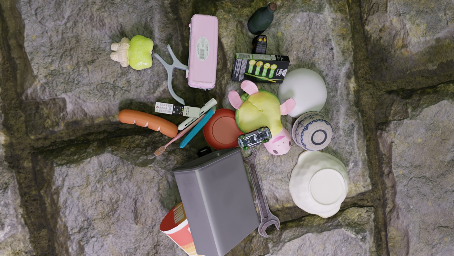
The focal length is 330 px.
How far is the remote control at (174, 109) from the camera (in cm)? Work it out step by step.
Edge pixels: (154, 106), (199, 113)
True span across the view ≈ 12.6 cm
Span in the image = √((199 - 154)² + (113 - 106)²) = 46 px
Depth = focal length · true span / span in the image = 330 · 12.6 / 46 = 90.4 cm
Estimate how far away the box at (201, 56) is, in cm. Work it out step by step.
Edge pixels: (204, 14), (201, 89)
True span across the view ≈ 20.2 cm
Span in the image = √((204 - 201)² + (89 - 14)²) = 75 px
Depth = focal length · true span / span in the image = 330 · 20.2 / 75 = 88.9 cm
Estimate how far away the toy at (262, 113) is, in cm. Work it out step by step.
Edge pixels: (244, 80), (286, 152)
True span across the view ≈ 23.3 cm
Span in the image = √((286 - 244)² + (152 - 80)²) = 83 px
Depth = focal length · true span / span in the image = 330 · 23.3 / 83 = 92.6 cm
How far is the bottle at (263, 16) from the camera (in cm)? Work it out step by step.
Edge pixels: (275, 3), (250, 32)
True span across the view ≈ 10.0 cm
Span in the image = √((275 - 250)² + (32 - 3)²) = 38 px
Depth = focal length · true span / span in the image = 330 · 10.0 / 38 = 86.8 cm
